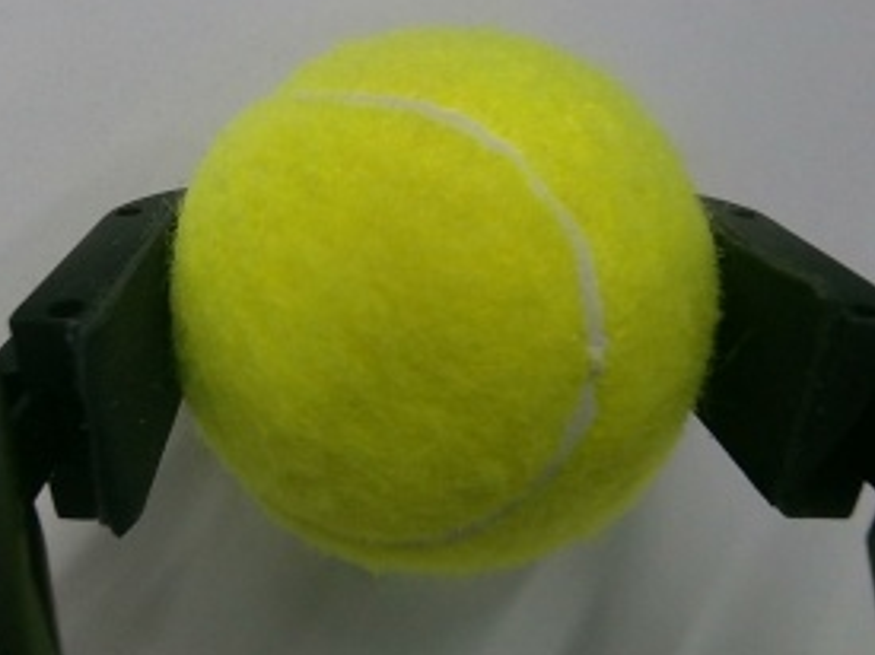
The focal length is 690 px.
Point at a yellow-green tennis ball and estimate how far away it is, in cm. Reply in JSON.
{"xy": [443, 303], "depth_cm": 5.4}
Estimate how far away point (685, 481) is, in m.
0.12
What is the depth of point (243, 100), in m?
0.13
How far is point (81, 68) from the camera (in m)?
0.13
